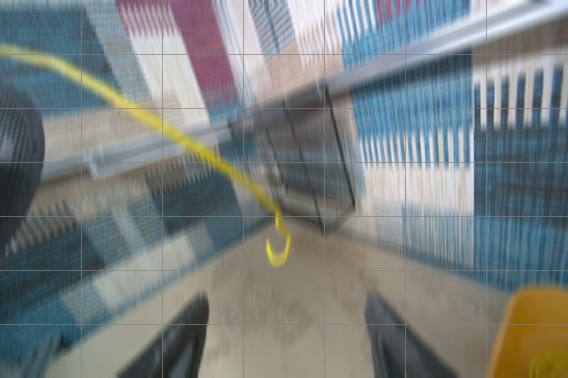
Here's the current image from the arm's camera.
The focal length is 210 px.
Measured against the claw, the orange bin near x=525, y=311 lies right.
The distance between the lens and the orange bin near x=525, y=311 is 27.5 cm.
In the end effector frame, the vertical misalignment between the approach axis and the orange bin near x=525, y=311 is 17.2 cm down.
